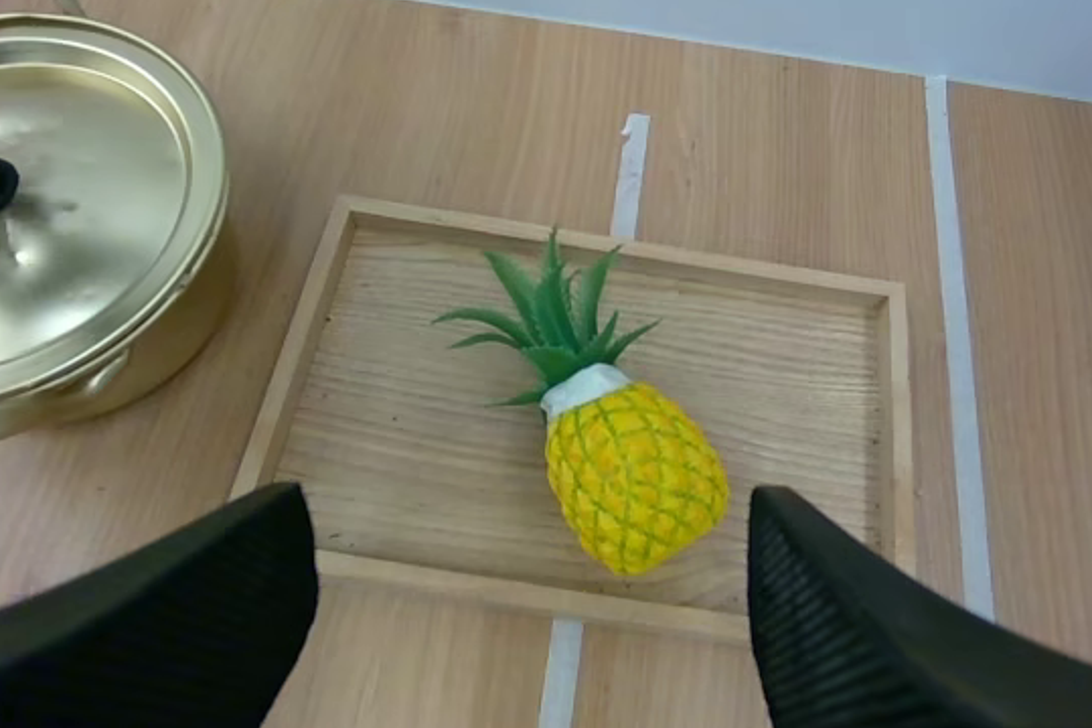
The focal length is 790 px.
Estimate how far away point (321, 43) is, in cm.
42.2
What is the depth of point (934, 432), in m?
0.348
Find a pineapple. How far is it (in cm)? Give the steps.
Location: (635, 471)
Opposite edges: (508, 258), (691, 540)
Size in the image = sqrt((691 - 508)^2 + (540 - 258)^2) = 336 px
Actual size ≈ 12.3 cm
Depth = focal length * actual size / size in the image = 790 * 12.3 / 336 = 28.9 cm
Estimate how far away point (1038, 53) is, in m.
0.421
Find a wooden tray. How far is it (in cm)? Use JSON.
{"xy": [422, 477], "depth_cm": 31.5}
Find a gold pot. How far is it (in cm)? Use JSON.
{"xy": [98, 248], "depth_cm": 28.1}
